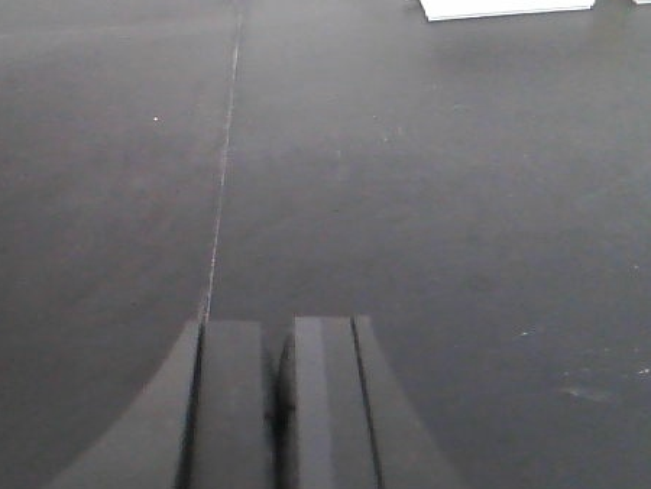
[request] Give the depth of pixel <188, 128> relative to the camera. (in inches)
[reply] About 18.0 in from the camera.
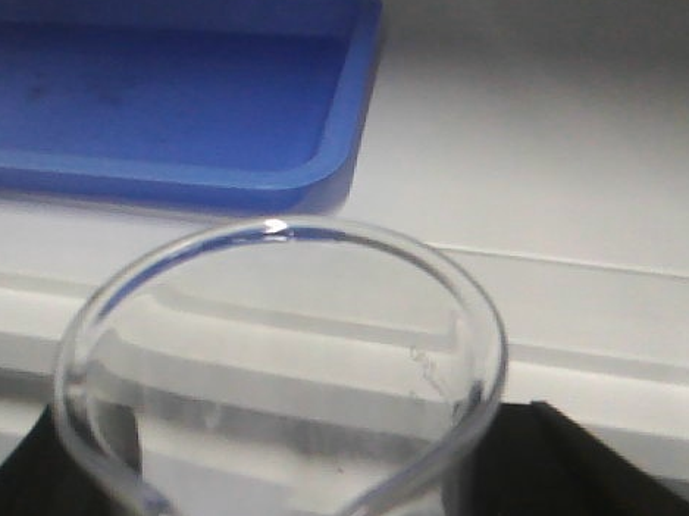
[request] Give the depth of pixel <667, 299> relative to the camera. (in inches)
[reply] About 12.2 in from the camera.
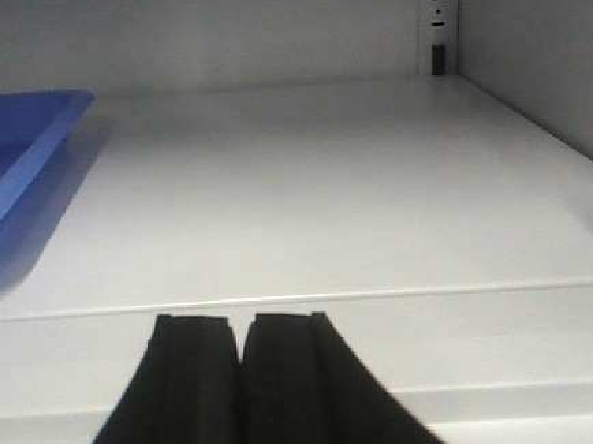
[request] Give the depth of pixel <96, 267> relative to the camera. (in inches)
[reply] About 10.9 in from the camera.
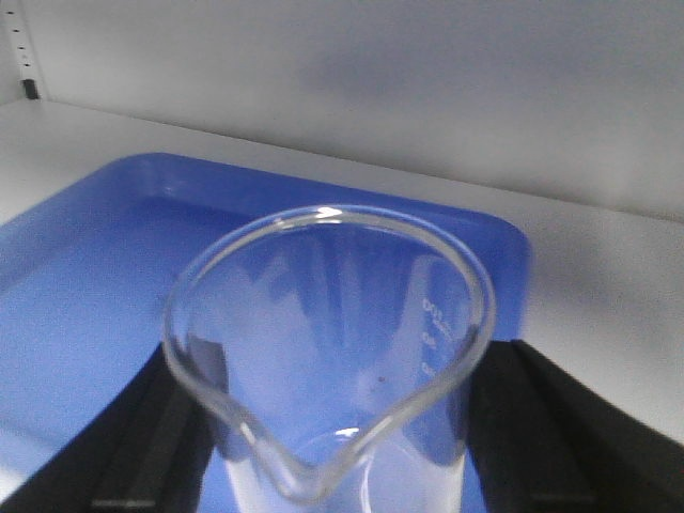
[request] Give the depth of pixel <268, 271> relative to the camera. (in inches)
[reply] About 5.0 in from the camera.
